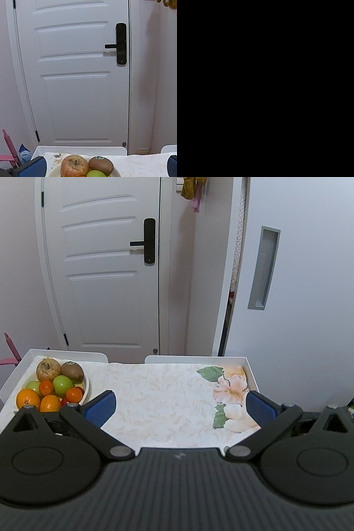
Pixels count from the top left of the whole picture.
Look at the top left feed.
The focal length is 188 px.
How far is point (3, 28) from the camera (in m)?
1.009
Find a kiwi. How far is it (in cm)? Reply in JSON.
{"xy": [101, 164], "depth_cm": 44.8}
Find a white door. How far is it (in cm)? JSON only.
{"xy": [81, 54], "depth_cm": 118.9}
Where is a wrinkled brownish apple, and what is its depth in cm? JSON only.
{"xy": [74, 167], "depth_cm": 43.3}
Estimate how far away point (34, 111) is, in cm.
139.8
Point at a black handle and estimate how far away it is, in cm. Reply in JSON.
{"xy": [120, 44], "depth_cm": 114.0}
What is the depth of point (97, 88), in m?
1.304
